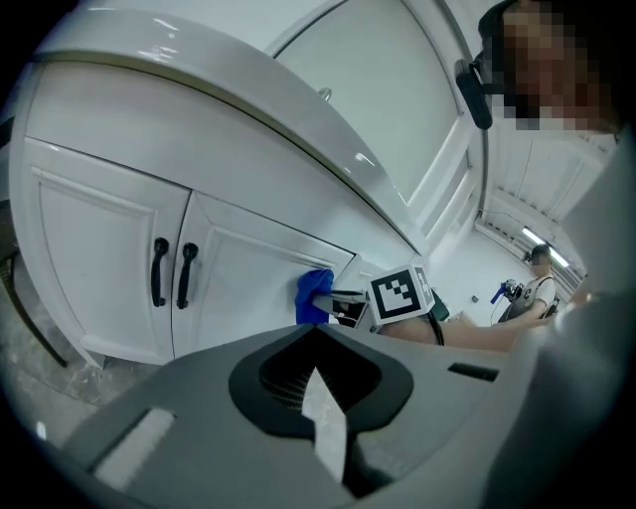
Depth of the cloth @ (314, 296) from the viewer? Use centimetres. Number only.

27.1

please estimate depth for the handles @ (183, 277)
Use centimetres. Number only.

14.9

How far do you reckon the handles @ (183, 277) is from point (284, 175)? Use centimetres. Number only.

17.9

